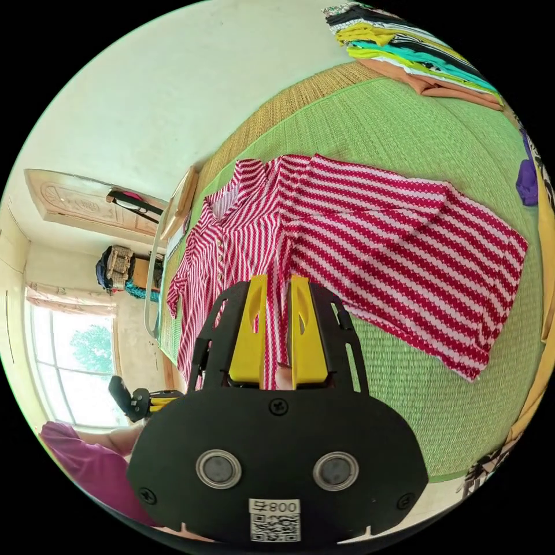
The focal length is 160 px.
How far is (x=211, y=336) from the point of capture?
0.075 metres

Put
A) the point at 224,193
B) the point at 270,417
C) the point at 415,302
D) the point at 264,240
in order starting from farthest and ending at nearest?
the point at 224,193 → the point at 264,240 → the point at 415,302 → the point at 270,417

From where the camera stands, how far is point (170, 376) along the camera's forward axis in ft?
7.749

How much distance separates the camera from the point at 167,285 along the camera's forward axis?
756mm

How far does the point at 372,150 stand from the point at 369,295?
213mm

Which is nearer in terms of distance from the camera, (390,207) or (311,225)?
(390,207)

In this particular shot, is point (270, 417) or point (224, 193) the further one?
point (224, 193)

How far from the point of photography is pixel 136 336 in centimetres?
212.9

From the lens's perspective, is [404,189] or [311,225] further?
[311,225]

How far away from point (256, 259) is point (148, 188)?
3.813ft

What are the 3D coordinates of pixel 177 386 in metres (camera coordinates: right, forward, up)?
(-1.782, 2.232, -1.844)

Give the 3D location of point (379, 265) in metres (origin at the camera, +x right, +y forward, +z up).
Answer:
(0.108, 0.149, 0.019)

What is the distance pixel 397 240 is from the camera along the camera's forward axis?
138 mm

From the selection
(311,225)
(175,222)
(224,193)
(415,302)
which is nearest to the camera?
(415,302)

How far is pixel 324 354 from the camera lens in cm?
6.8

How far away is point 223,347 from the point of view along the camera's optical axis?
7.0 centimetres

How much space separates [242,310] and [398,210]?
18.6 cm

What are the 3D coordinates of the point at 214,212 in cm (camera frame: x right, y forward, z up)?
(-18.8, 44.4, 21.4)

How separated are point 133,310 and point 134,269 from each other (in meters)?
0.955

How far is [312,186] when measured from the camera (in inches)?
8.75

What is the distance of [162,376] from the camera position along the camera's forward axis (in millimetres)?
2316

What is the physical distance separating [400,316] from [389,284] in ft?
0.111

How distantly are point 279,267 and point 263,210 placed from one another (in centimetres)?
13.3
